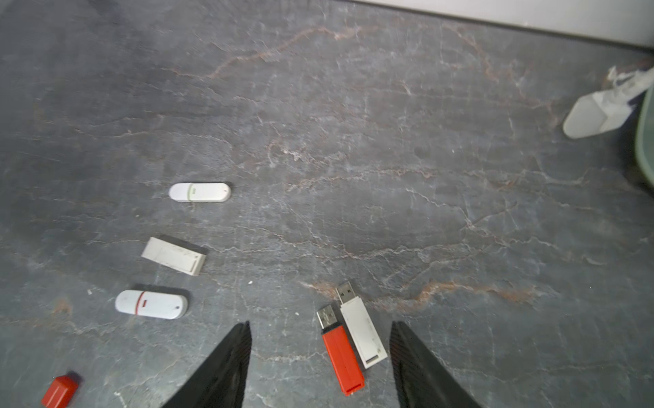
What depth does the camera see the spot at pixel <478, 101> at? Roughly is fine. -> roughly 0.23 meters
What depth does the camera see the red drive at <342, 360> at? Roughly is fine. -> roughly 0.16 meters
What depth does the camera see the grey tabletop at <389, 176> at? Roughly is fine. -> roughly 0.22 meters
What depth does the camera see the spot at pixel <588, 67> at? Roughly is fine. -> roughly 0.23 meters
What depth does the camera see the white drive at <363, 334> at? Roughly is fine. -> roughly 0.17 meters
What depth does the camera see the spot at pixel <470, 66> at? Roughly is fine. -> roughly 0.25 meters
